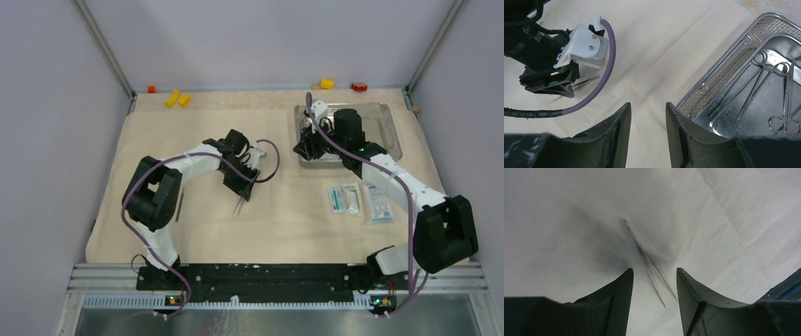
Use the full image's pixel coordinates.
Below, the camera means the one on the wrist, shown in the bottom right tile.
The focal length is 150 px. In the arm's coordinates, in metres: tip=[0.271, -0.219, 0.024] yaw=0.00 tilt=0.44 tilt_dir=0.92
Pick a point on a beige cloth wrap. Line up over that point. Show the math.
Beige cloth wrap: pixel (574, 210)
Where the gripper would land: (653, 267)
Error right in the picture: about -0.058 m
Error up in the picture: about 0.063 m
Picture right, in the arm's axes = (cos(yaw), sin(yaw)) = (cos(0.00), sin(0.00)) = (1.000, 0.000)
Picture up, in the arm's axes = (-sin(yaw), cos(yaw)) = (0.000, 1.000)
Move = error right * picture right + error up * picture up = -0.058 * (1.000, 0.000) + 0.063 * (0.000, 1.000) = (-0.058, 0.063) m
New position = tip + move = (0.271, -0.219) + (-0.058, 0.063) = (0.213, -0.156) m
Distance to move = sqrt((-0.058)^2 + 0.063^2) = 0.086 m
Lined up before moving (within 0.02 m)? 0.086 >= 0.02, so no
